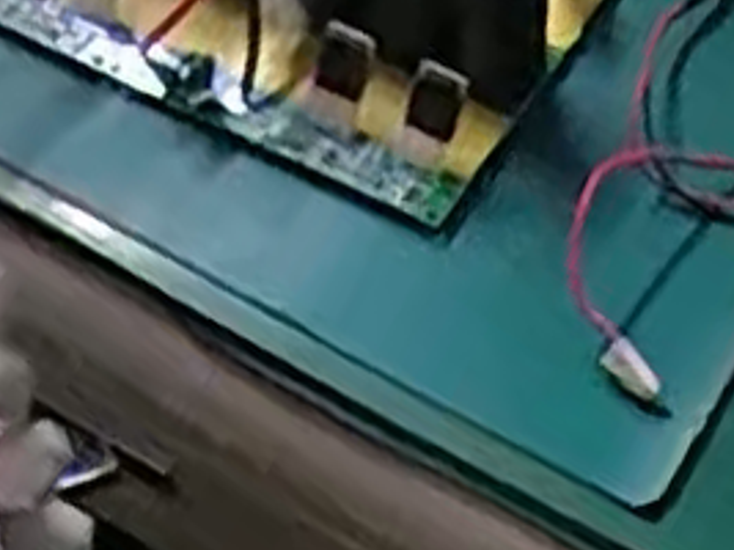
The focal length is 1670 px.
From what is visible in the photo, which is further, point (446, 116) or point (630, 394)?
point (446, 116)

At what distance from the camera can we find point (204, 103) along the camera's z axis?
1.732ft

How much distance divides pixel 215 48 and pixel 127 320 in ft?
0.303

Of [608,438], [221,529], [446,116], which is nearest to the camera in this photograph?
[608,438]

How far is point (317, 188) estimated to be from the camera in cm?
50.7

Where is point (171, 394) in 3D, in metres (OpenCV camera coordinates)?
(-0.058, 0.036, 0.511)

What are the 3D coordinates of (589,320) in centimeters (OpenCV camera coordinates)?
(6.2, 1.3, 46.4)

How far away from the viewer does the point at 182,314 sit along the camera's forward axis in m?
0.491

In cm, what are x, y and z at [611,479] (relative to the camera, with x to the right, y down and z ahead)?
(6.5, 5.4, 44.1)

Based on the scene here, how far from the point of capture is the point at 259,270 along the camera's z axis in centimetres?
49.2

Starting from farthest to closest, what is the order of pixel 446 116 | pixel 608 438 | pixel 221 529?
pixel 221 529 > pixel 446 116 > pixel 608 438

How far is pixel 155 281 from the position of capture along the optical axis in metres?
0.493

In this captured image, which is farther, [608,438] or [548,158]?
[548,158]

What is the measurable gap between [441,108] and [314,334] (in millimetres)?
79

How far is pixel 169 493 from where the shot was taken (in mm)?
553

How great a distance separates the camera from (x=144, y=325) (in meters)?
0.502

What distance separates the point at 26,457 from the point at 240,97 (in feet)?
0.615

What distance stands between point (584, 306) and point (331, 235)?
0.268ft

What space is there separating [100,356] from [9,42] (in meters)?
0.112

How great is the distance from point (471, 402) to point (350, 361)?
37 mm

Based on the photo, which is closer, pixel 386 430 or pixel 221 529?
pixel 386 430

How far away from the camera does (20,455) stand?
370 mm

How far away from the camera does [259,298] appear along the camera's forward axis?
1.594ft
